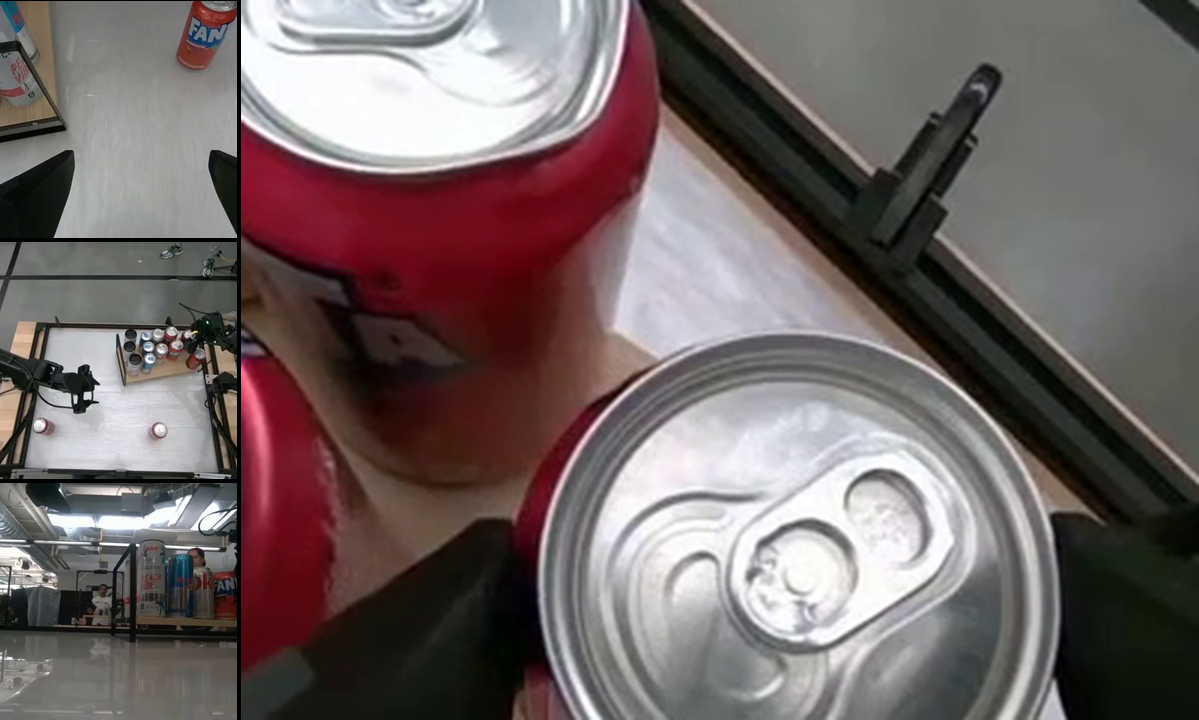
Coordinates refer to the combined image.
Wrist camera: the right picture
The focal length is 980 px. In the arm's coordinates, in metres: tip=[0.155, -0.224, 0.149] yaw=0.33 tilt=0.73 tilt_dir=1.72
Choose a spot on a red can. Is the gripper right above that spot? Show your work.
Red can: pixel (800, 583)
Going straight down, the gripper lands at: (774, 580)
Gap right in the picture ≈ -0.001 m
Gap up in the picture ≈ -0.003 m
Picture right, in the arm's axes = (cos(yaw), sin(yaw)) = (cos(0.33), sin(0.33)) = (0.946, 0.324)
Picture up, in the arm's axes = (-sin(yaw), cos(yaw)) = (-0.324, 0.946)
Move = gap right × picture right + gap up × picture up = -0.001 × (0.946, 0.324) + (-0.003) × (-0.324, 0.946) = (0.000, -0.003) m
New position = tip + move = (0.155, -0.224) + (0.000, -0.003) = (0.155, -0.227) m
Distance to move = √(0.000² + (-0.003)²) = 0.003 m
Lined up (within 0.02 m)? 0.003 < 0.02, so yes
